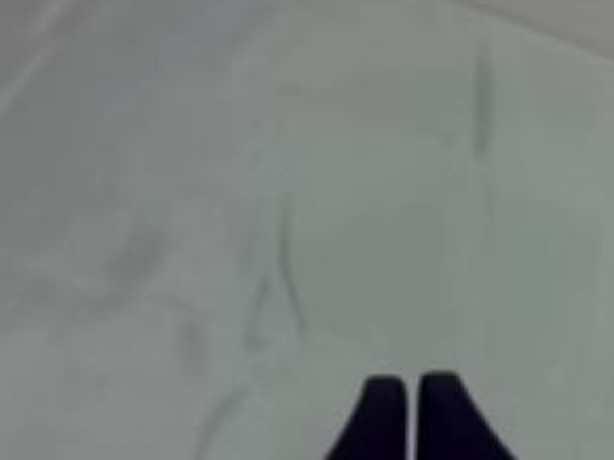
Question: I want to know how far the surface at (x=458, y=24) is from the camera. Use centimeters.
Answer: Close to 62.8 centimetres.

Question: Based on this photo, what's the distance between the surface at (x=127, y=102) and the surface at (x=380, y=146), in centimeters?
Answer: Looks like 15.5 centimetres.

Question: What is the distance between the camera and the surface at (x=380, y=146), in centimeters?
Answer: Estimated at 49.0 centimetres.

